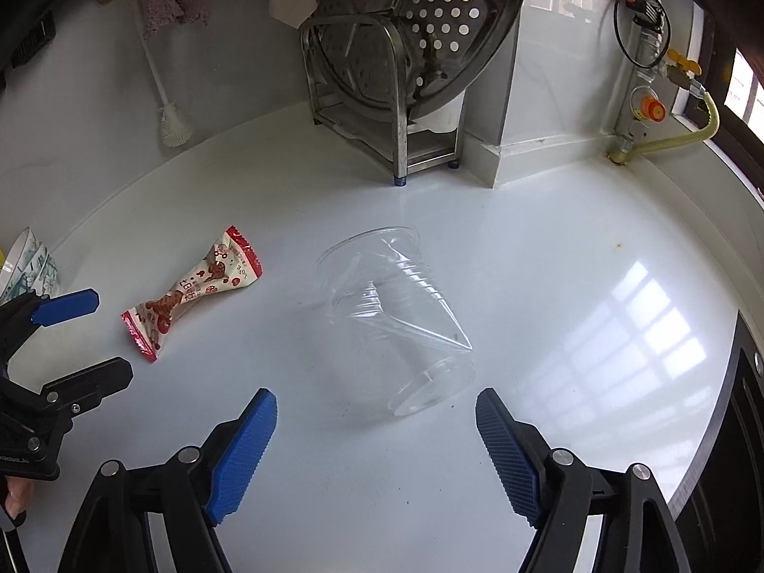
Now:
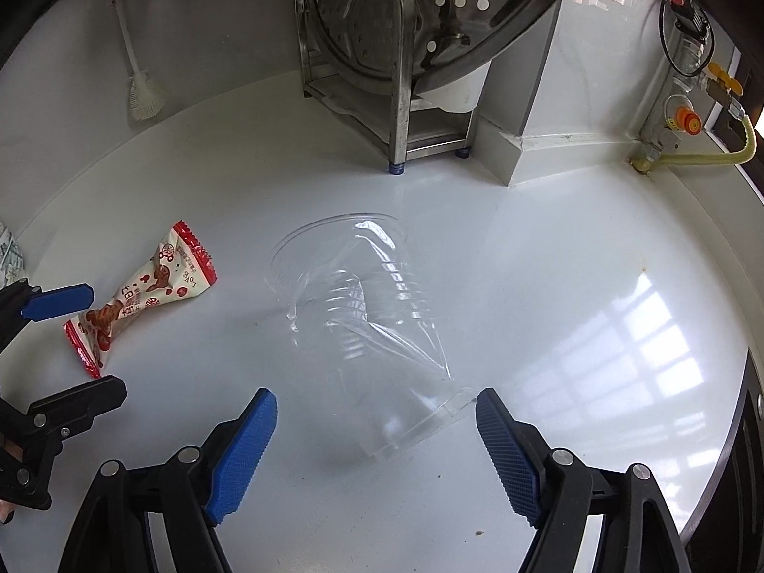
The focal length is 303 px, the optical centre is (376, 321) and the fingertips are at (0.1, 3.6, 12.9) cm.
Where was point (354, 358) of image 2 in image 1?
[382, 343]
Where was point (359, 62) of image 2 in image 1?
[362, 94]
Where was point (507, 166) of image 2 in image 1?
[490, 171]
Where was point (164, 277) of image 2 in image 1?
[219, 271]
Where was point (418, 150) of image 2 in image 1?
[417, 165]
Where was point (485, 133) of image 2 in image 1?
[470, 146]
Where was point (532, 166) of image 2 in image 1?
[512, 169]
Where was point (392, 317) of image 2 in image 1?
[413, 313]
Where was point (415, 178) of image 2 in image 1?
[416, 188]
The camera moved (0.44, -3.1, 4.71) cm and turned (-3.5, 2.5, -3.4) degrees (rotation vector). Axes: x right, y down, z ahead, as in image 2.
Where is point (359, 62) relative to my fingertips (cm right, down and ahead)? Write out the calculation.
Same point in image 1: (362, 94)
Lens distortion: too large to triangulate
Depth by eye ≈ 18.7 cm
Right of the camera ≈ -1.5 cm
Down from the camera ≈ -22.1 cm
Offset = (right, down, depth) - fingertips = (-1.5, -22.1, 18.7) - (0.1, 3.6, 12.9) = (-1.6, -25.7, 5.8) cm
Between the fingers? no
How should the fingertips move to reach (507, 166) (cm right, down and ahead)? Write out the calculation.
Same point in image 1: (490, 171)
Lens distortion: significant, but it mostly cancels in the depth
Without the rotation = (490, 171) rotated by (3.5, -2.5, 3.4) degrees = (488, 157)
Parallax in x = 488 - 507 = -19 px
Pixels from centre = 488 - 376 = 112 px
Depth = (focal length * move right - pixels from centre * move ahead) / parallax = (303 * 0.44 - 112 * 4.71) / (-19) = (133.32 - 527.52) / (-19) = -394.2 / (-19) = 20.7 cm
Right of the camera ≈ 10.7 cm
Down from the camera ≈ -12.6 cm
Offset = (right, down, depth) - fingertips = (10.7, -12.6, 20.7) - (0.1, 3.6, 12.9) = (10.6, -16.2, 7.8) cm
Between the fingers? no
